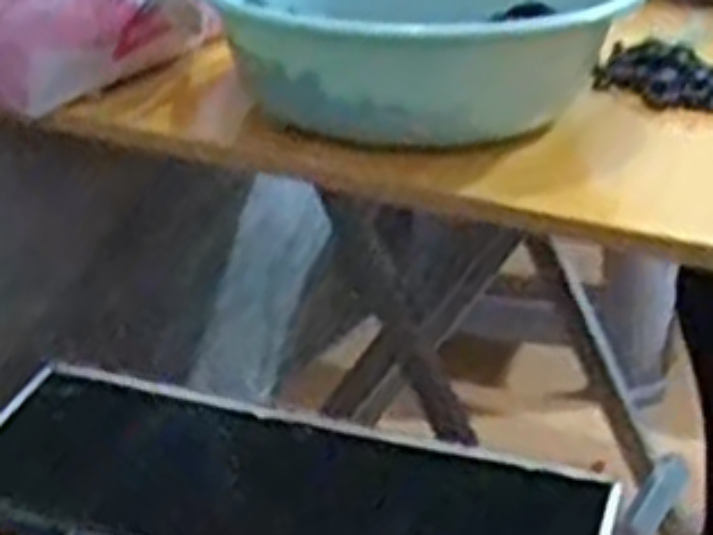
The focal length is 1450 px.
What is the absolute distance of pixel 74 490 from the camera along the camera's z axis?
0.994m

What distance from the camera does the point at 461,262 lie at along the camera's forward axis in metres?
1.522

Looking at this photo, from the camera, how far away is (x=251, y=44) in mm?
959

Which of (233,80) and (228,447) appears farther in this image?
(233,80)

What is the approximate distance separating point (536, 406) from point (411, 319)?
0.554 feet

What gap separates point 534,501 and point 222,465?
207 millimetres

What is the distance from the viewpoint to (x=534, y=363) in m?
1.610

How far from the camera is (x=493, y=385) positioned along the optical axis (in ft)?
5.385

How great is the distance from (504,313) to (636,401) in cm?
16.6

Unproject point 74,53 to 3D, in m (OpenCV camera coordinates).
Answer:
(-0.195, -0.148, 0.986)

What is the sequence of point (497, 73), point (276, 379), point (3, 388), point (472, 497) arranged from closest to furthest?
1. point (472, 497)
2. point (497, 73)
3. point (3, 388)
4. point (276, 379)

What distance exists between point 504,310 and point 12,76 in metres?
0.708

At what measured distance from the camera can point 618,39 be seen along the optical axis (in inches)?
46.75

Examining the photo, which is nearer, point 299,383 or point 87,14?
point 87,14

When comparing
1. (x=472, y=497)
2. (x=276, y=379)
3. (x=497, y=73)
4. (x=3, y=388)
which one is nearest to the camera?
(x=472, y=497)

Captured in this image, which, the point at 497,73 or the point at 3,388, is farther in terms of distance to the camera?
the point at 3,388

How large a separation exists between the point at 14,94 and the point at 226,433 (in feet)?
0.920

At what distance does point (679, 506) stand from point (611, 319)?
0.194 m

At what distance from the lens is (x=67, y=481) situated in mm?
990

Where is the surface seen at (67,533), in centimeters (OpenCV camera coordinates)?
(-20.5, 19.0, 101.3)

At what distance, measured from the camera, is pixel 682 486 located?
55.89 inches

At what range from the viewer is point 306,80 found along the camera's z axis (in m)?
0.947

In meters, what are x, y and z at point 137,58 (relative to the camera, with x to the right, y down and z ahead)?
(-0.158, -0.152, 1.037)
